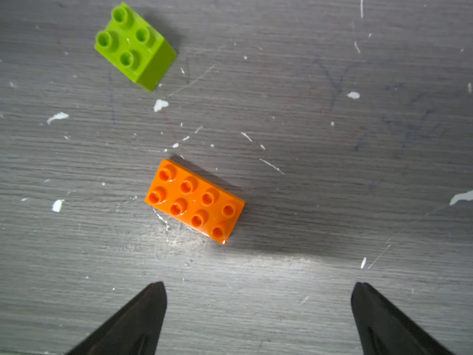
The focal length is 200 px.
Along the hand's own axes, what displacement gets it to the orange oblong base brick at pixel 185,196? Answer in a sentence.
It needs 55 millimetres to the left, 18 millimetres up and 52 millimetres forward.
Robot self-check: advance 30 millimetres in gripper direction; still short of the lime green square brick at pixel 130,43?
Yep.
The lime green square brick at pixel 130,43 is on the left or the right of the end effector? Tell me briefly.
Left, no doubt.
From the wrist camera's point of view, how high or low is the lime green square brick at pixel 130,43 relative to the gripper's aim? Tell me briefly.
About 102 millimetres up.
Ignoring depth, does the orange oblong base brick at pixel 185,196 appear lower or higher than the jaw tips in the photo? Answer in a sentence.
In the photo, the orange oblong base brick at pixel 185,196 appears higher than the jaw tips.
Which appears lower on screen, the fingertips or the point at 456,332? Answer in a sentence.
The point at 456,332 is lower in the image.
